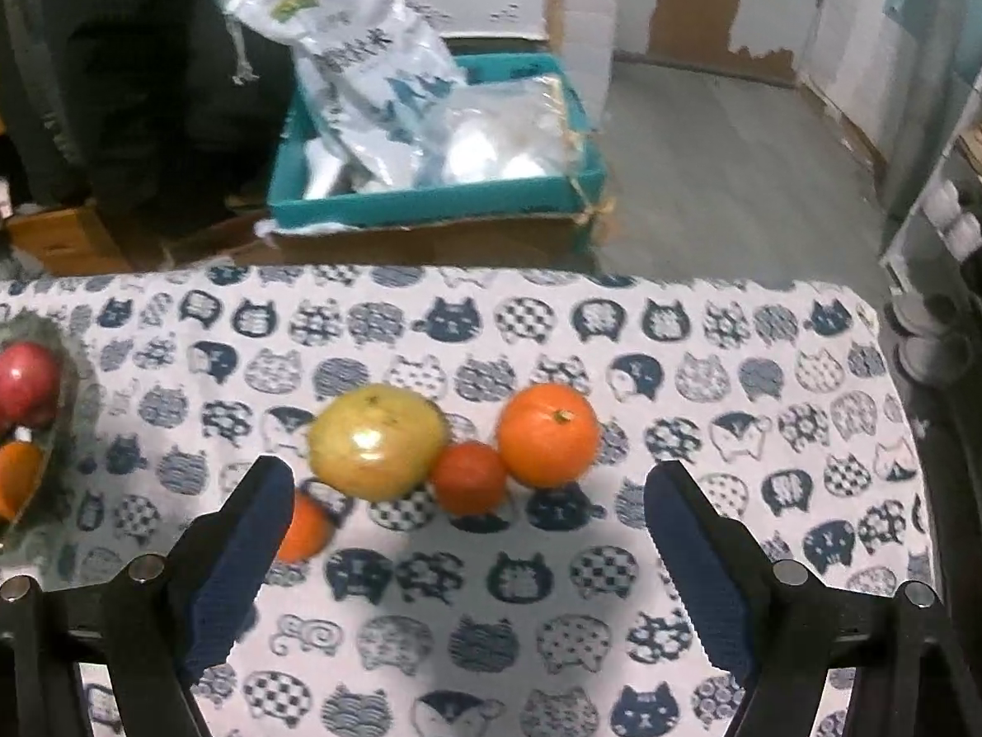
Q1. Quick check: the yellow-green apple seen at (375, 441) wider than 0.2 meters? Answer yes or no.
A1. No.

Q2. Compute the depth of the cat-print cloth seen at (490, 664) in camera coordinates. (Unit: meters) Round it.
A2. 0.24

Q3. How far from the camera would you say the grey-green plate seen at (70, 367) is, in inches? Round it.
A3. 13

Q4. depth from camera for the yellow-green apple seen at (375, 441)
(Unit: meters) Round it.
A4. 0.26

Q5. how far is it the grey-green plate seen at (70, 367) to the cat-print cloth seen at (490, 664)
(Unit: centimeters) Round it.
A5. 39

